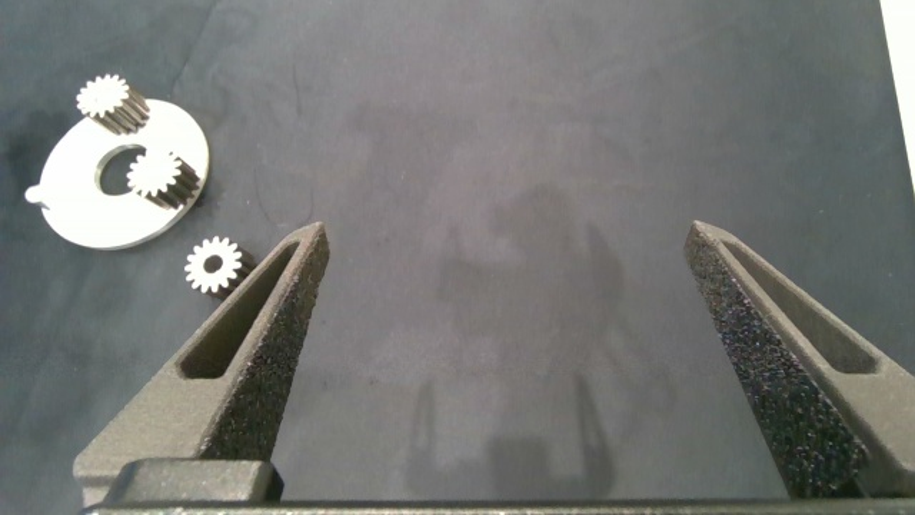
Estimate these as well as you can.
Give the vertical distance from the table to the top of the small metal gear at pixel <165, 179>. It reaches 3.3 cm.
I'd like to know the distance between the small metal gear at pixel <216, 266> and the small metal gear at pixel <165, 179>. They're about 7.9 cm apart.
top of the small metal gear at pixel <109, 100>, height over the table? Its top is 3.7 cm up.
